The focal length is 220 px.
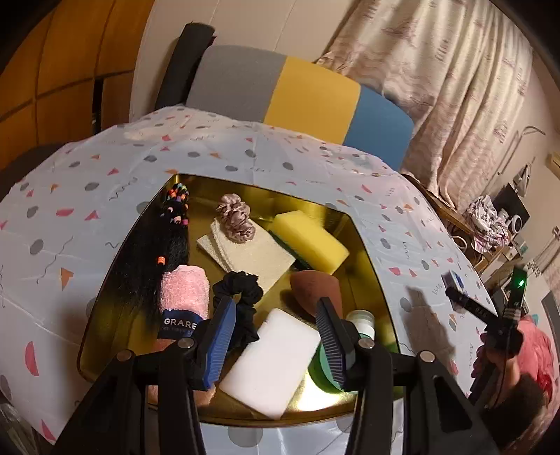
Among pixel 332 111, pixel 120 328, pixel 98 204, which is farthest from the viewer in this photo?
pixel 332 111

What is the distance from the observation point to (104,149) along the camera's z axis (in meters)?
0.36

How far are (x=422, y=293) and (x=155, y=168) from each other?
587 mm

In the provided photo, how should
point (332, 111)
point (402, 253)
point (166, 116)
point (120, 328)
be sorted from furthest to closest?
point (332, 111), point (166, 116), point (402, 253), point (120, 328)

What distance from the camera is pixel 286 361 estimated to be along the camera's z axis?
0.563 feet

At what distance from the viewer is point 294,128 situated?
88.1 centimetres

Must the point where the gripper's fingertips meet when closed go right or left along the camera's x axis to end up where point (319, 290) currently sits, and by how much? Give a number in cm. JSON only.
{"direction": "right", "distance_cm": 4.6}

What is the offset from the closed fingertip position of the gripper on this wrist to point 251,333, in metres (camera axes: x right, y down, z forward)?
(-0.020, 0.042, 0.044)

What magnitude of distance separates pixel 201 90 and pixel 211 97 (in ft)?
0.21

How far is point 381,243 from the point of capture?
42.2 cm

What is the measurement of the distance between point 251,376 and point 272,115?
97.5 centimetres

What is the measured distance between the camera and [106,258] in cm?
20.2

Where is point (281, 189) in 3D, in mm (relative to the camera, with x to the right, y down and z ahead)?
(14, -111, 430)

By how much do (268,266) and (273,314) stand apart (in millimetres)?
62

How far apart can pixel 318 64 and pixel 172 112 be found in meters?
0.81

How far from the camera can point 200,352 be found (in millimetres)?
71

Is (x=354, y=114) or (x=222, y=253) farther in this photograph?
(x=354, y=114)

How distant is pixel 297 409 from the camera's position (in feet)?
0.52

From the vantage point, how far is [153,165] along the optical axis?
1.181 feet

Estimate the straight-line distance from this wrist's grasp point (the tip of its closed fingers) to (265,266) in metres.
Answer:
0.11

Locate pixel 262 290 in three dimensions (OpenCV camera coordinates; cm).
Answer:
(-1.2, 4.3, 19.7)

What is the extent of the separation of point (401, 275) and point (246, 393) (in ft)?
1.19

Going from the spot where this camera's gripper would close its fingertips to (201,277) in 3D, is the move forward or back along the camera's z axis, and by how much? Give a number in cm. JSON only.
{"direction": "forward", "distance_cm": 6.1}

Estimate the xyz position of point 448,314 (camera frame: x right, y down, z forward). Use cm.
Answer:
(38.5, 15.5, 34.2)

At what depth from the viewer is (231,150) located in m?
0.49

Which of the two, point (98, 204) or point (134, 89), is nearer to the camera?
point (98, 204)

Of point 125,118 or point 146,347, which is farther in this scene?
point 125,118
